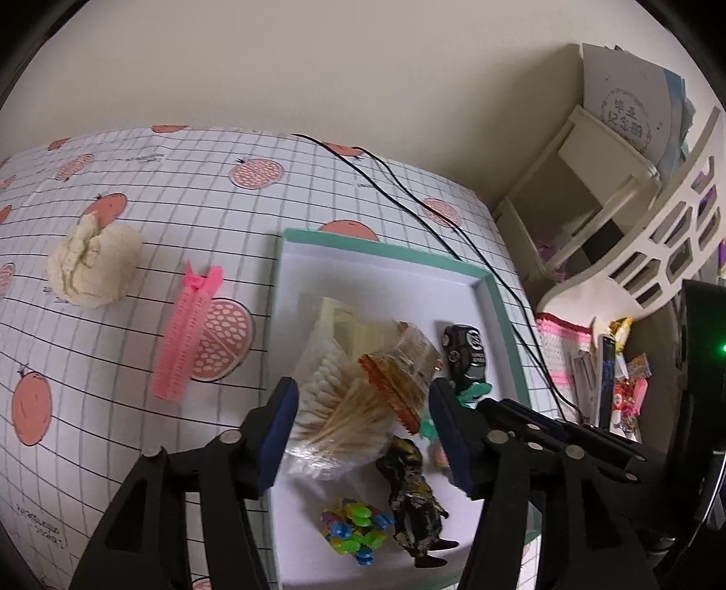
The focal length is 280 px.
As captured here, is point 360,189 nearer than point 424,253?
No

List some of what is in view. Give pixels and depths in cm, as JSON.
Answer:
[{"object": "black toy car", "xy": [465, 352], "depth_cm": 22.7}, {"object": "orange snack packet", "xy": [399, 368], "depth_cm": 15.8}, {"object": "pink hair roller", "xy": [186, 336], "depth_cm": 16.1}]

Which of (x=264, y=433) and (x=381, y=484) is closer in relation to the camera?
(x=264, y=433)

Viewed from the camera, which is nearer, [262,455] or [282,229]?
[262,455]

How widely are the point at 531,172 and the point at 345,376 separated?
0.551 meters

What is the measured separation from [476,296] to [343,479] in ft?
0.796

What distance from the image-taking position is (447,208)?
39.0 centimetres

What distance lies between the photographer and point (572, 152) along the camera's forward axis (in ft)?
1.092

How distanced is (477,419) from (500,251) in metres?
0.375

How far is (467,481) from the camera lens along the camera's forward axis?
0.067m

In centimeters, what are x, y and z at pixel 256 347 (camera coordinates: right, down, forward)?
(-7.8, 2.6, 19.7)

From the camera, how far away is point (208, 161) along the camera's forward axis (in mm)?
275

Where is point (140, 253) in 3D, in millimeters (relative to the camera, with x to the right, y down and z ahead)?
(-199, -53, 188)

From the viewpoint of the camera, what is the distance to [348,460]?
14.4cm

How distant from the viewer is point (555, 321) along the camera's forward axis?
348 mm

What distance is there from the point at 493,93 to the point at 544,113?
0.118m

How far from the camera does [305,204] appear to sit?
0.951ft

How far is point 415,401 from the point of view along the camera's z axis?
15.6cm
